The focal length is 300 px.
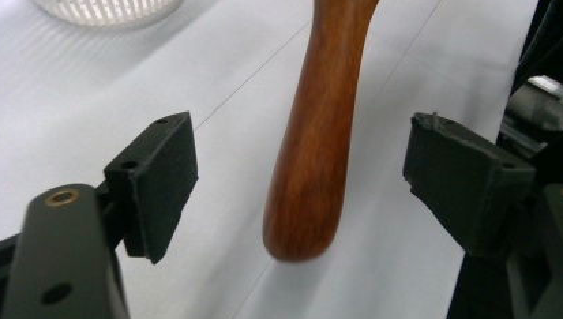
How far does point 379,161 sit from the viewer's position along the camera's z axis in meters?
0.224

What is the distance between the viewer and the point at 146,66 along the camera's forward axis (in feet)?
0.723

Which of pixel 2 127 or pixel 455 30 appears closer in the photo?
pixel 2 127

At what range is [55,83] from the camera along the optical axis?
0.653ft

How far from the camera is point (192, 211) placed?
18.0cm

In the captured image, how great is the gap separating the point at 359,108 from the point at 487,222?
0.570 feet

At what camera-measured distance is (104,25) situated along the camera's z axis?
0.222 m

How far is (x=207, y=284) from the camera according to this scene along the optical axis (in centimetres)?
16.4

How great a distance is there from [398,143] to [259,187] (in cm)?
11.9

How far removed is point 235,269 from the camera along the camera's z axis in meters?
0.170

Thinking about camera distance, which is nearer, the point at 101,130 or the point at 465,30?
the point at 101,130

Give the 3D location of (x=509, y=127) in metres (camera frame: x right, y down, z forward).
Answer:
(0.903, -0.127, 1.160)

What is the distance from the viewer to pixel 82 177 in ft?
0.577

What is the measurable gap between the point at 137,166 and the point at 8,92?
188mm

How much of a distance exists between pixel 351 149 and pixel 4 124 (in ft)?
0.744

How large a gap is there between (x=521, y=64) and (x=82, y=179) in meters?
0.420

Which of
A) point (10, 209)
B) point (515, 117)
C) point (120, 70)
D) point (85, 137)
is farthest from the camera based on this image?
point (515, 117)

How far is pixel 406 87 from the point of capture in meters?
0.267

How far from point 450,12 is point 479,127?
0.161m

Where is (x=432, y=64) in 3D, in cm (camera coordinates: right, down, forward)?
(14.9, -9.3, 28.9)

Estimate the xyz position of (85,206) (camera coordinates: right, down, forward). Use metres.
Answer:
(-0.044, 0.011, 0.067)

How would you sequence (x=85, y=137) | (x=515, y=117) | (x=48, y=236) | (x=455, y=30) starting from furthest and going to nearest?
(x=515, y=117) → (x=455, y=30) → (x=85, y=137) → (x=48, y=236)

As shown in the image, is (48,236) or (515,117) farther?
(515,117)
